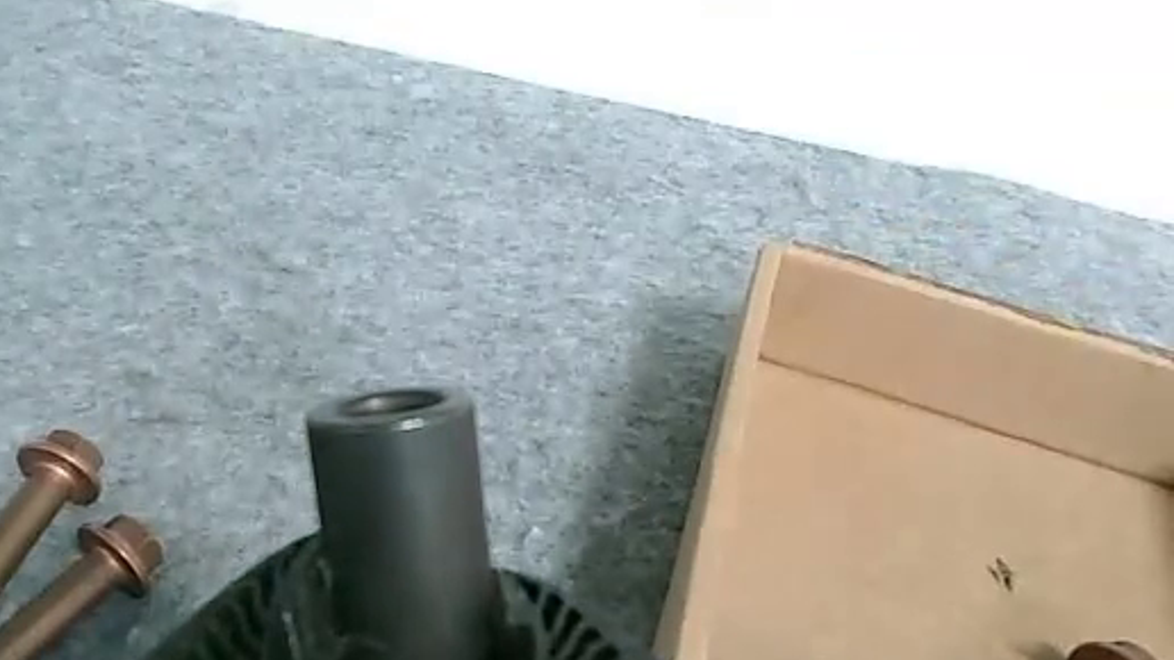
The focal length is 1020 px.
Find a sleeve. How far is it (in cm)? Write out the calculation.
Pixel: (394, 522)
Edges: (330, 570), (488, 550)
Size in pixels = sqrt((488 - 330)**2 + (570 - 550)**2) = 159 px
Physical size ~ 1.7 cm
Depth = focal length * physical size / size in pixels = 1020 * 1.7 / 159 = 10.9 cm
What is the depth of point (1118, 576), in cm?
27.2
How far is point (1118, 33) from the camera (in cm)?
39.0
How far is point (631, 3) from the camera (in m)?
0.41
